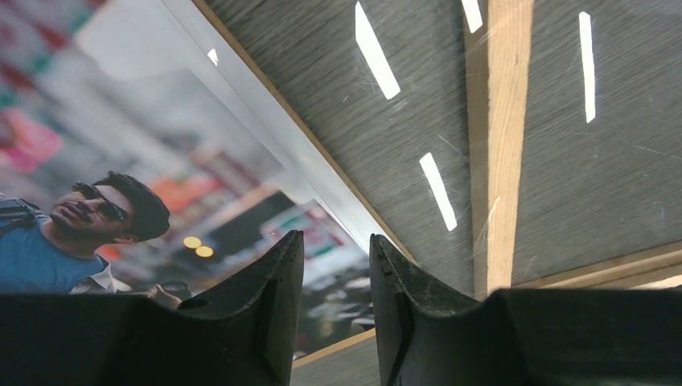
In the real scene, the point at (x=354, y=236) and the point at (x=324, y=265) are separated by 2.9 centimetres, point to point.
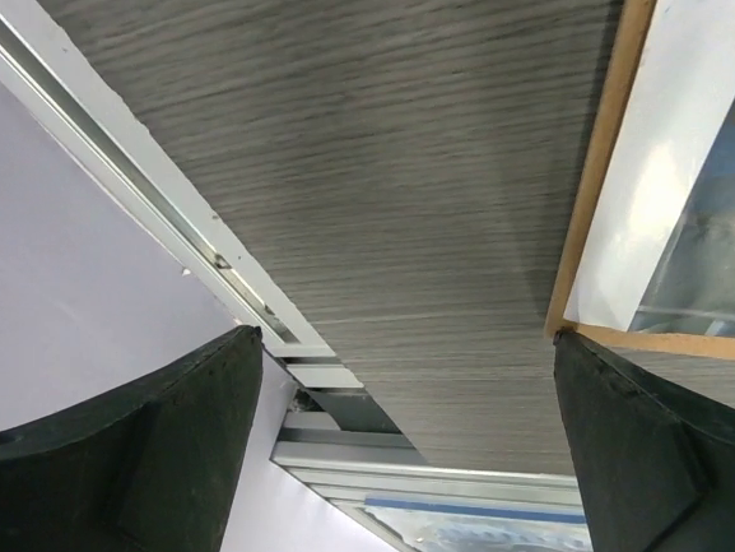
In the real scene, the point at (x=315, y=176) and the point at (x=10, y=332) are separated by 13.4 centimetres, point to point.
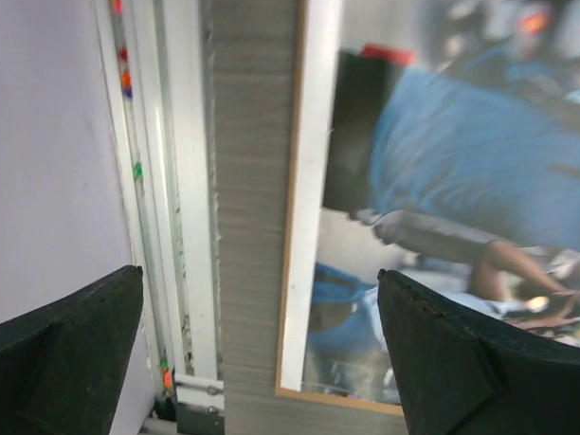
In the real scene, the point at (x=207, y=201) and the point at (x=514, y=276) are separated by 19.5 centimetres, point to point.
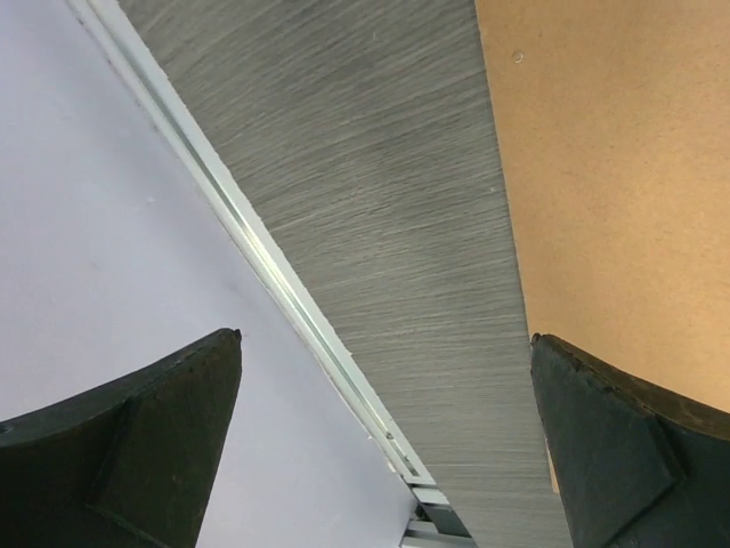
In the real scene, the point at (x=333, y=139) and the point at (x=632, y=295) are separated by 16.4 centimetres, point to point.
